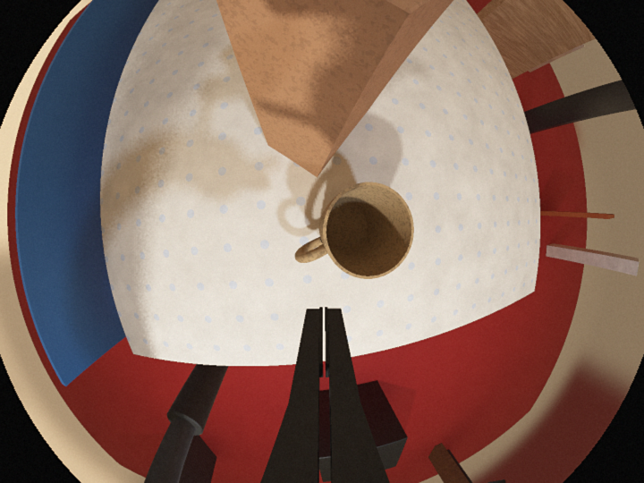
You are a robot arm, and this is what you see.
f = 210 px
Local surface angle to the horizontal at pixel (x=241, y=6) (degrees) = 90
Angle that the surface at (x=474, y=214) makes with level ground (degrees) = 0
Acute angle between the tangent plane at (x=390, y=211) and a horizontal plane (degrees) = 86
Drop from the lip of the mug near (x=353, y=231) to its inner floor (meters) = 0.11
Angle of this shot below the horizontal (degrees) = 81
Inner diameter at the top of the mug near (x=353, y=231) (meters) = 0.08
